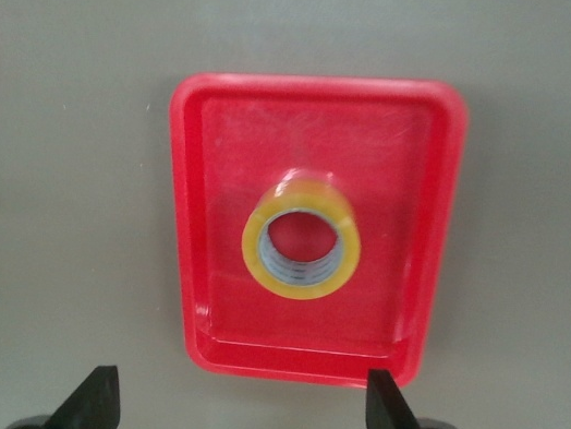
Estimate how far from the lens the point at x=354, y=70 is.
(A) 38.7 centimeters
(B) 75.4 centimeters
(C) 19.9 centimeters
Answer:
A
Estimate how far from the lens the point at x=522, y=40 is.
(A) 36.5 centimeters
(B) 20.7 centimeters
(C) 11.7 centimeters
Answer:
A
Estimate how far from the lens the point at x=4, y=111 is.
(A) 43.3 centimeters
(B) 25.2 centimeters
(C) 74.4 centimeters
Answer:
A
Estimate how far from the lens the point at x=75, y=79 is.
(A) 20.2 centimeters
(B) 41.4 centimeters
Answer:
B
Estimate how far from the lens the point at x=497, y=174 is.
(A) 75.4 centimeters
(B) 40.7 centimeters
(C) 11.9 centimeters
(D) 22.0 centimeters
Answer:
B
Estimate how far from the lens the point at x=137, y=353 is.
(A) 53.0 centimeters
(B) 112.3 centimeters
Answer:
A
